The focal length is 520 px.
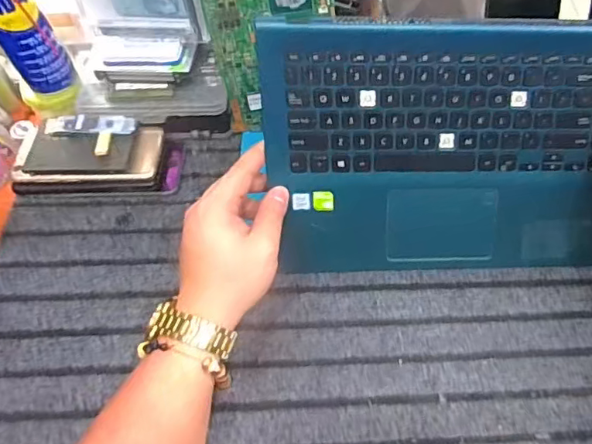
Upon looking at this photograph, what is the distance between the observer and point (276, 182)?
477mm

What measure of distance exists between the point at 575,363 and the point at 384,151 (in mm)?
260

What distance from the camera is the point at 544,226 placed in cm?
47.4

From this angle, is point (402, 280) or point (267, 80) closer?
point (267, 80)

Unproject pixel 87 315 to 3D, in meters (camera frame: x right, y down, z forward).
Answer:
(-0.187, 0.086, 0.522)

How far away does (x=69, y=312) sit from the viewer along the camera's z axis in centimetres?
52.6

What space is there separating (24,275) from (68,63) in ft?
0.767

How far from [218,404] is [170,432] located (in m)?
0.077

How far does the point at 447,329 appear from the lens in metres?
0.474

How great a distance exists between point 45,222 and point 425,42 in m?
0.419

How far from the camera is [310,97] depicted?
0.447m

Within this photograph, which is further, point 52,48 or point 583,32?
point 52,48

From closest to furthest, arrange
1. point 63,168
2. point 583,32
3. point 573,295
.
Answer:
point 583,32
point 573,295
point 63,168

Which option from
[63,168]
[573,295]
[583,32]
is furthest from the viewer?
[63,168]

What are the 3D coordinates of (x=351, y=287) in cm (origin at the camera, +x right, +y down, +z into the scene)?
(5.6, 6.3, 50.6)

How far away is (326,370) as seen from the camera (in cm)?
46.8

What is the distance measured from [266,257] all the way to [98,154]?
237 mm

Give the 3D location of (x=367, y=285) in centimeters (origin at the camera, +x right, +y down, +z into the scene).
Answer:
(7.2, 6.2, 50.5)

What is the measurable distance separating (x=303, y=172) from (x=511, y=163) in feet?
0.622

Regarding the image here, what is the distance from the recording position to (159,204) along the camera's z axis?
58.0 cm

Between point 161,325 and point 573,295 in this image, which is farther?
point 573,295

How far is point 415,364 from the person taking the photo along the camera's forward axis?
46.0cm

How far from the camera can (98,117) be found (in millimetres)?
596
